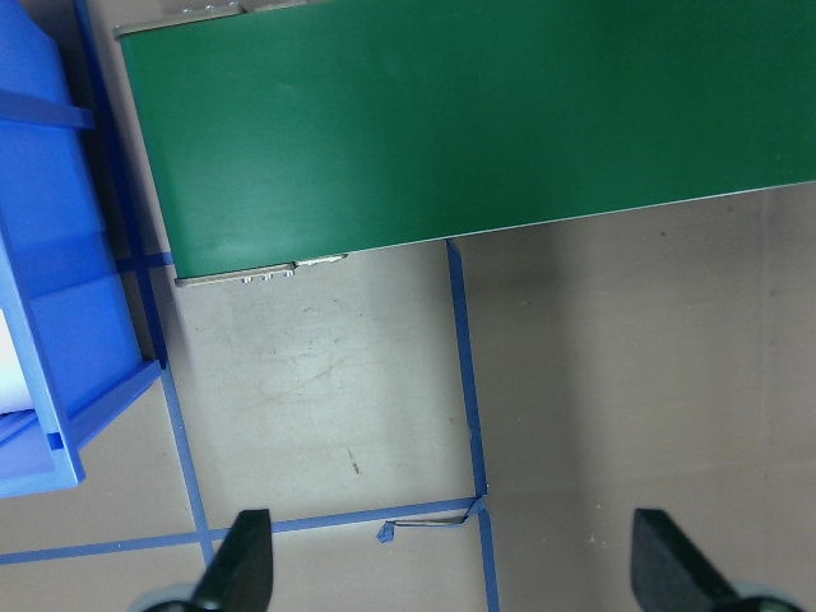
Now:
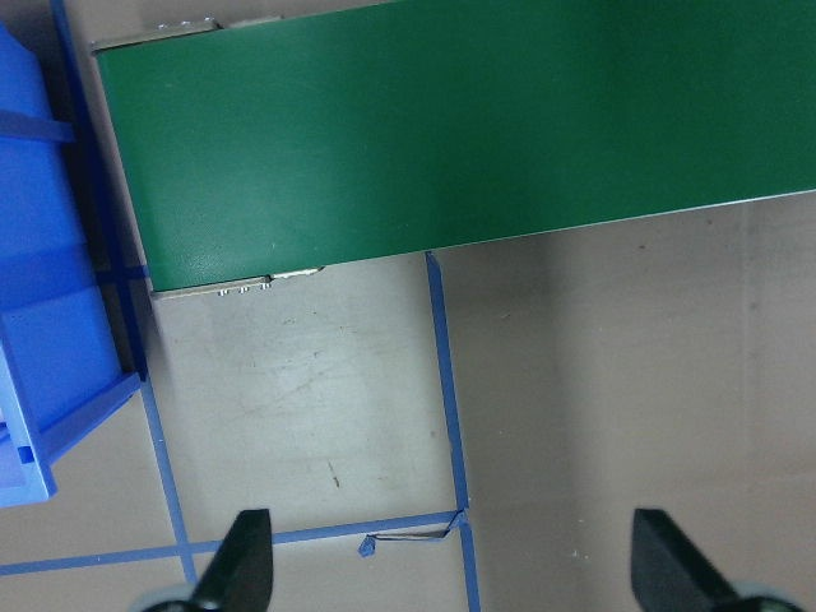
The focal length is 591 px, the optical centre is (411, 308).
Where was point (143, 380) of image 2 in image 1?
[163, 368]
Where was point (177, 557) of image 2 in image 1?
[197, 544]
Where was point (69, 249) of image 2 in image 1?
[89, 237]
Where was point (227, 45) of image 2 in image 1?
[251, 30]
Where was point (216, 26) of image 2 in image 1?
[241, 10]
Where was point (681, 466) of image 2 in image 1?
[699, 452]
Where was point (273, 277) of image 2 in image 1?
[297, 264]
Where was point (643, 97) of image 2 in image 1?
[669, 82]
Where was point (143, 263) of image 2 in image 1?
[165, 250]
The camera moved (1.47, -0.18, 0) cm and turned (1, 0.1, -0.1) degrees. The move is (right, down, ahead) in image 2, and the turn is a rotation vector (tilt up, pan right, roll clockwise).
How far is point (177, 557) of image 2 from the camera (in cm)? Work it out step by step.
In image 1: (197, 544)
Lens distortion: small
Corrected for the turn = (197, 544) rotated by (-1, -0.1, 0.1) degrees = (194, 556)
Parallax in x = 194 - 177 = 17 px
Pixels from centre = 194 - 411 = -217 px
Depth = (focal length * move right - pixels from centre * move ahead) / parallax = (591 * 1.47 - (-217) * 0) / 17 = (868.77 - 0) / 17 = 868.77 / 17 = 51.1 cm
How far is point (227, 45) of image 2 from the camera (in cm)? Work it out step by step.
In image 1: (251, 30)
Lens distortion: small
Corrected for the turn = (251, 30) rotated by (-1, -0.1, 0.1) degrees = (252, 42)
Parallax in x = 252 - 227 = 25 px
Pixels from centre = 252 - 411 = -159 px
Depth = (focal length * move right - pixels from centre * move ahead) / parallax = (591 * 1.47 - (-159) * 0) / 25 = (868.77 - 0) / 25 = 868.77 / 25 = 34.8 cm
